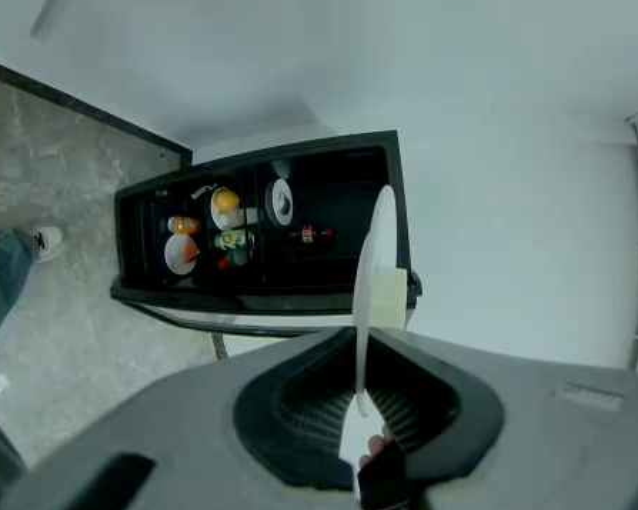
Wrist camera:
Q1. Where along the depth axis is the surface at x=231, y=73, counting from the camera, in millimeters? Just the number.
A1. 502

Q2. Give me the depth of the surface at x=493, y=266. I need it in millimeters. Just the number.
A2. 733

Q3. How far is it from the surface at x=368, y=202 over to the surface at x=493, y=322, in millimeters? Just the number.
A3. 764

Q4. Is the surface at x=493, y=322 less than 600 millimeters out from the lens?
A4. No

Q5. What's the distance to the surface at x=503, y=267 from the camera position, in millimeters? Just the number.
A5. 720

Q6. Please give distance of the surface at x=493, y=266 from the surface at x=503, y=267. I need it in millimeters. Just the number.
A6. 51

